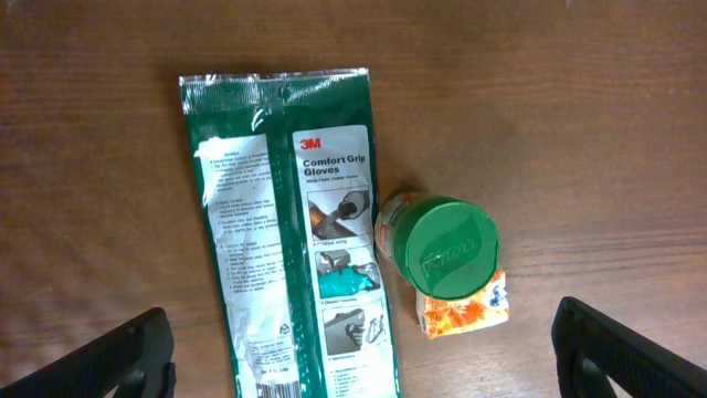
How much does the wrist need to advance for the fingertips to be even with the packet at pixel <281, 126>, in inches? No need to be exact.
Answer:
8 inches
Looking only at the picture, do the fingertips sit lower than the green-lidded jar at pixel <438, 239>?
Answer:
yes
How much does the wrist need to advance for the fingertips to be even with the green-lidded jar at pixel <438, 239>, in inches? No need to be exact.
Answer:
5 inches
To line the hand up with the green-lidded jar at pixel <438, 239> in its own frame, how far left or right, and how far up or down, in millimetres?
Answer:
right 53 millimetres, then down 49 millimetres
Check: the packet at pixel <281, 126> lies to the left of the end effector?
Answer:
yes
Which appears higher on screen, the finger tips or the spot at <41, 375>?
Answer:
the finger tips
